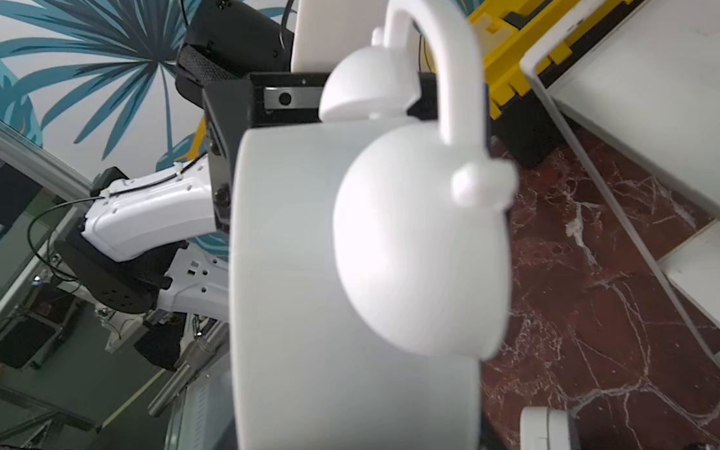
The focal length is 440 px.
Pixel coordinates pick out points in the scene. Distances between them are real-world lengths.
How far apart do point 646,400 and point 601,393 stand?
0.129ft

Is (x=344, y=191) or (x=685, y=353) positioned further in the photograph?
(x=685, y=353)

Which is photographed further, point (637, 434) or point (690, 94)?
point (637, 434)

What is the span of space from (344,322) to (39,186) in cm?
97.1

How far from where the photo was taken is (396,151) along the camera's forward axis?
74mm

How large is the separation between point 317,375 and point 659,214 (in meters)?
0.548

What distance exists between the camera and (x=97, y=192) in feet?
1.457

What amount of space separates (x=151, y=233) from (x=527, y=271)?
1.465 feet

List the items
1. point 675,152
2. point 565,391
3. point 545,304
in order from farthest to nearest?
point 545,304 > point 565,391 > point 675,152

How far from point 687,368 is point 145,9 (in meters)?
0.747

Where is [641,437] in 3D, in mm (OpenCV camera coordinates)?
(253, 176, 418)

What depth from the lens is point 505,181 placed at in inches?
2.67

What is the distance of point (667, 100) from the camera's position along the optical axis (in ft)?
0.562

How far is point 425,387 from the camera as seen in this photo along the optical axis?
78 millimetres

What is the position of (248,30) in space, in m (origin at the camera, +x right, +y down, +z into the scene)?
(-0.067, -0.109, 0.253)

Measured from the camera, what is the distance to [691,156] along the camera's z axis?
15.5 centimetres

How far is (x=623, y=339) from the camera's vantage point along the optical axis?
0.465 m

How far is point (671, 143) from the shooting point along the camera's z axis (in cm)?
16.2

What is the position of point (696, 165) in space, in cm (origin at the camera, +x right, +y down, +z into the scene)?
(11.7, -2.0, 15.2)

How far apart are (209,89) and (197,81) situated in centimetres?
10.8

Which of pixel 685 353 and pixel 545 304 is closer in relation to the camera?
pixel 685 353

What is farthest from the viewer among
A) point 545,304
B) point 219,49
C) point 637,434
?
point 545,304

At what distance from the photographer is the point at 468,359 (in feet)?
0.256
